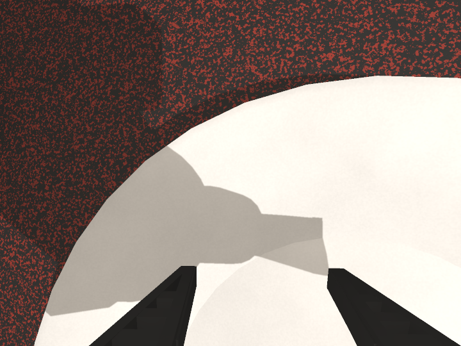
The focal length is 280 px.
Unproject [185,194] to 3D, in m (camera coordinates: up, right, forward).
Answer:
(-0.008, -0.017, 0.105)

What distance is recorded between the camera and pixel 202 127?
0.324ft

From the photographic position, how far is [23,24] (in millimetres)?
158

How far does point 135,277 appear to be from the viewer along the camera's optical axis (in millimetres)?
110

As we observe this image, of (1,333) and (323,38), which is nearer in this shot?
(323,38)

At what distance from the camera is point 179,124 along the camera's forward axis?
127 mm

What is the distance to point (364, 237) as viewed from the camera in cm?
10.0

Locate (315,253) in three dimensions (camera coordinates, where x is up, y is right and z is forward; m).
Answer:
(-0.029, 0.031, 0.104)

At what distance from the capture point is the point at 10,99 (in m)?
0.155

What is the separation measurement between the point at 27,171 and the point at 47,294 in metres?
0.062

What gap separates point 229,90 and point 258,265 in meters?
0.073

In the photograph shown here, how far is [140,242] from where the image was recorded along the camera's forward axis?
4.26 inches

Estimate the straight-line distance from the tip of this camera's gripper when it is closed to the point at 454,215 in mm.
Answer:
64

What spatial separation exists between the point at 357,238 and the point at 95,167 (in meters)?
0.118

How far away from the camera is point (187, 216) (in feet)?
0.351

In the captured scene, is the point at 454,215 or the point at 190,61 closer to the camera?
the point at 454,215

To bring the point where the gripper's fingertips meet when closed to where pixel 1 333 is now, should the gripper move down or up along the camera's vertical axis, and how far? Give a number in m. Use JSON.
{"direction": "down", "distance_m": 0.045}

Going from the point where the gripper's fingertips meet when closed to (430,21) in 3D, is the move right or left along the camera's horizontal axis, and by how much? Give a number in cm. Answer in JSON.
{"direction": "right", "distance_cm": 6.3}

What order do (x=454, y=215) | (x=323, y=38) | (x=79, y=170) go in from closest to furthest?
(x=454, y=215) < (x=323, y=38) < (x=79, y=170)

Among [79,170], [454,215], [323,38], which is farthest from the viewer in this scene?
[79,170]

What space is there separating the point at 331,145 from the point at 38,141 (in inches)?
5.63

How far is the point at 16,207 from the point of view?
146mm

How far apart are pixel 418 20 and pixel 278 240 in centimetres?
9.7

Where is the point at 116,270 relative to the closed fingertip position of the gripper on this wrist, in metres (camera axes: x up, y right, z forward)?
(-0.003, -0.054, 0.013)

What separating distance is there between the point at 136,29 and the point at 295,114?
95 mm

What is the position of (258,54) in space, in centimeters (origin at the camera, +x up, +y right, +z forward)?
(5.0, 1.2, 12.1)
